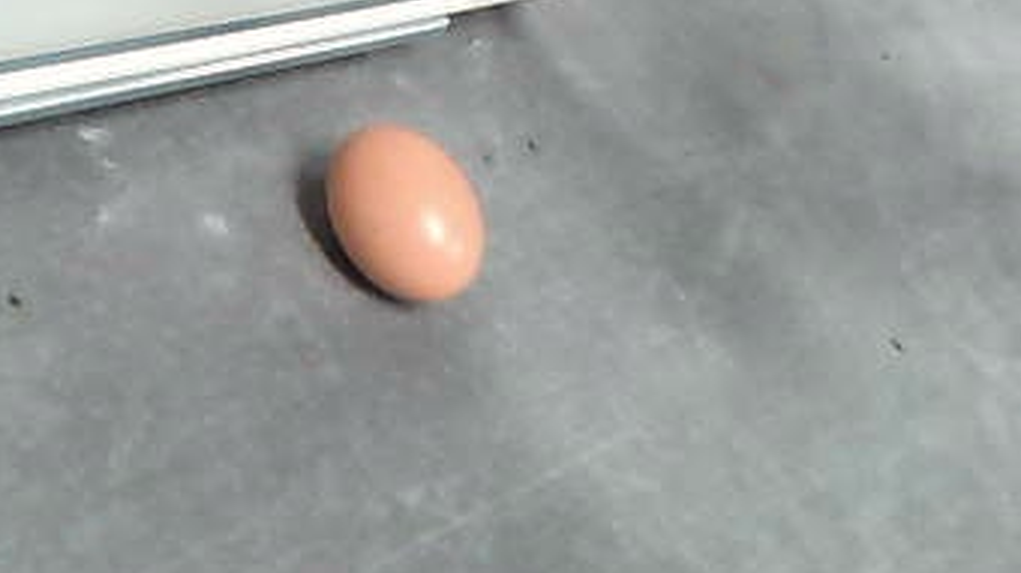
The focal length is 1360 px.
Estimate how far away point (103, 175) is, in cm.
40.4
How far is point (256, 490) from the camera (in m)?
0.369
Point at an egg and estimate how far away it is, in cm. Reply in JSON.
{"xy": [406, 214], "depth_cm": 40.9}
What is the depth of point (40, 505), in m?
0.340
